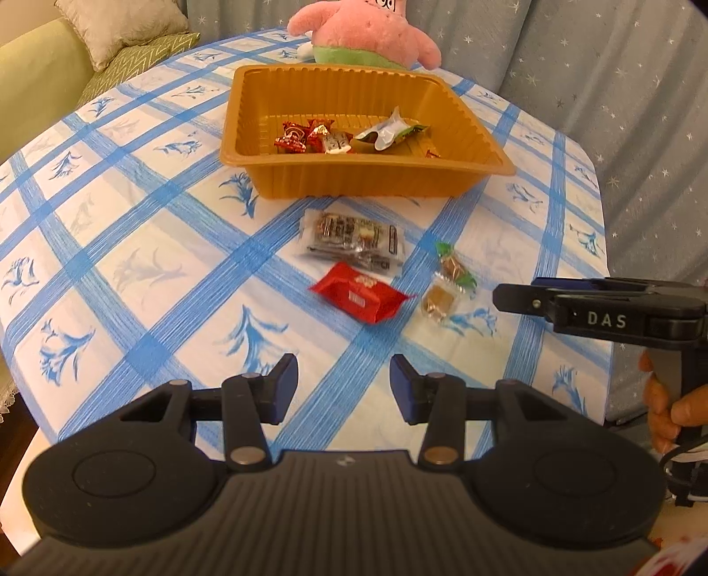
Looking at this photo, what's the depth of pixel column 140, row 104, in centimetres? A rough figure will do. It's roughly 37 centimetres from the lens.
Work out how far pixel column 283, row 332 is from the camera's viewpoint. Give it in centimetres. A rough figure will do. About 23 centimetres from the camera.
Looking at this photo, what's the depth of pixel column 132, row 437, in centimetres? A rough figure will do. Looks like 6 centimetres.
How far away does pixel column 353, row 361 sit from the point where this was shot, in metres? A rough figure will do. Its depth is about 0.22 metres.
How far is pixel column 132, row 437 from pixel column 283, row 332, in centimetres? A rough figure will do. Approximately 17 centimetres.
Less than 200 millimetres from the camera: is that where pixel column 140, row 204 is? no
